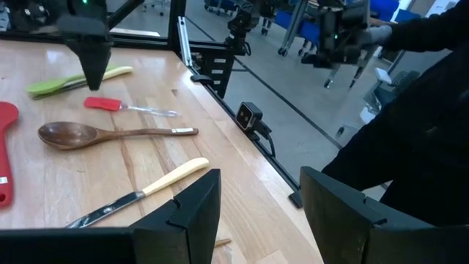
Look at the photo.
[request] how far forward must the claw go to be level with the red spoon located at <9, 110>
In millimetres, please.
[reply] The red spoon located at <9, 110> is 243 mm ahead.
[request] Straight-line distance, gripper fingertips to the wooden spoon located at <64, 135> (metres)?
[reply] Close to 0.339 m.
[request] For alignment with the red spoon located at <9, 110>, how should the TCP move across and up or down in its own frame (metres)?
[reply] To center the red spoon located at <9, 110> on the tool axis, the gripper moves 0.350 m left and 0.030 m down.
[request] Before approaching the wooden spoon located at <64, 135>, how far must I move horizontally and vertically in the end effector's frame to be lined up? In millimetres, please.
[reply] To center the wooden spoon located at <64, 135> on the tool axis, the gripper moves 255 mm left and 59 mm down.
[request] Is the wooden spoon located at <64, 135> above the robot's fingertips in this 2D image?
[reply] Yes.
